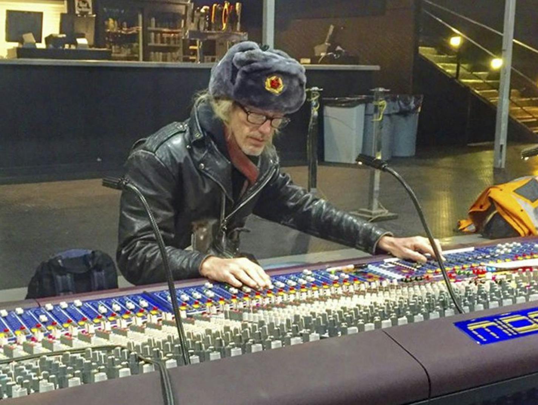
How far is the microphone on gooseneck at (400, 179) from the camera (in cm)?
181.2
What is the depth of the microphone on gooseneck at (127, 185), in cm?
142.9
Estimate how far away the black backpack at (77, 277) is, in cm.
233.2
